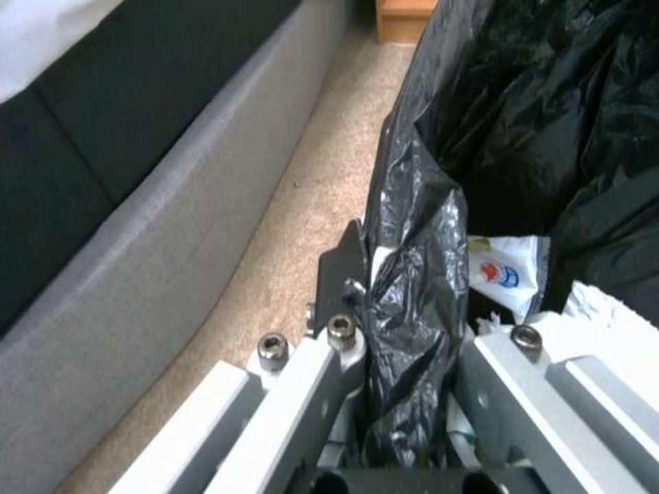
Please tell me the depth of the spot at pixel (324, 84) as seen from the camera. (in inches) 29.9 inches
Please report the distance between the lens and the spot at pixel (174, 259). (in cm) 40.8 centimetres
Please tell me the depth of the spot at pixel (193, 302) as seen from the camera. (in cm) 45.9 centimetres
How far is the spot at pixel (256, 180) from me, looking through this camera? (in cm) 53.1 centimetres
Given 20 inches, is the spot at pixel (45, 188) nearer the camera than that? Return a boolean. true
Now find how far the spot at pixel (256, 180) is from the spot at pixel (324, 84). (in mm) 325 millimetres
